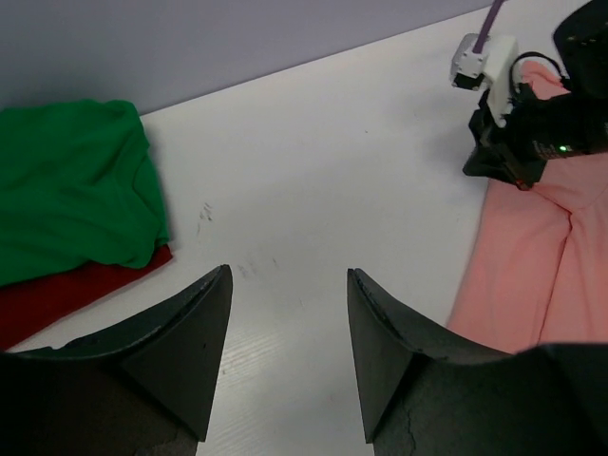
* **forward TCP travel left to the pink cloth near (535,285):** 0.153 metres
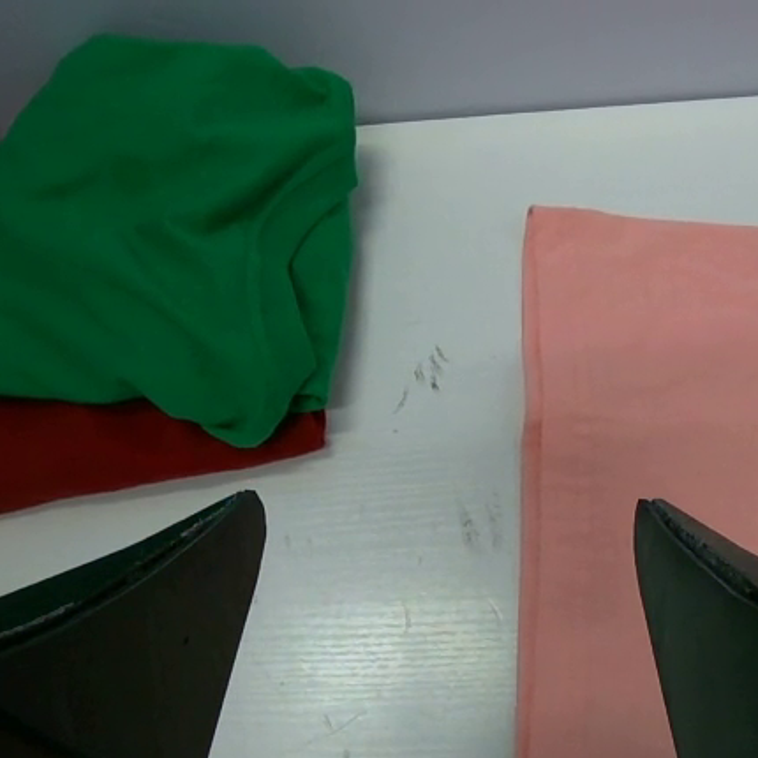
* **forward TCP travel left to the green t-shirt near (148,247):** 0.179 metres
